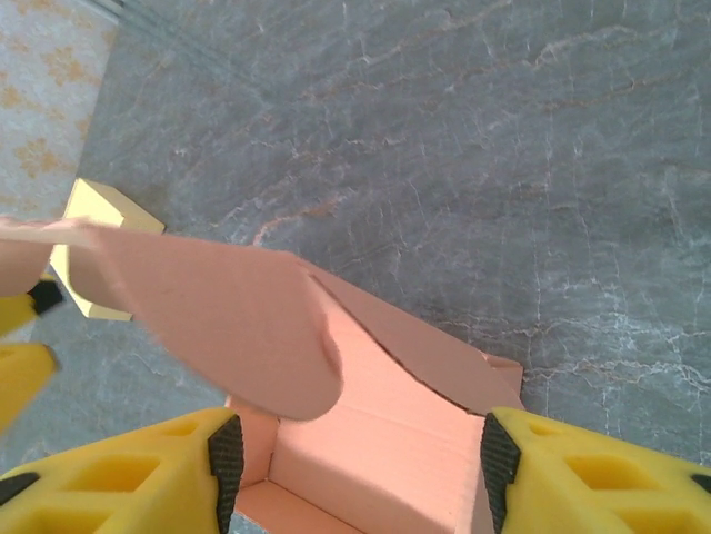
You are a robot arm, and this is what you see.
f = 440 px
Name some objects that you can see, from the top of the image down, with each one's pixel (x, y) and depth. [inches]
yellow block: [97, 203], 16.8 in
yellow block: [24, 368], 6.6 in

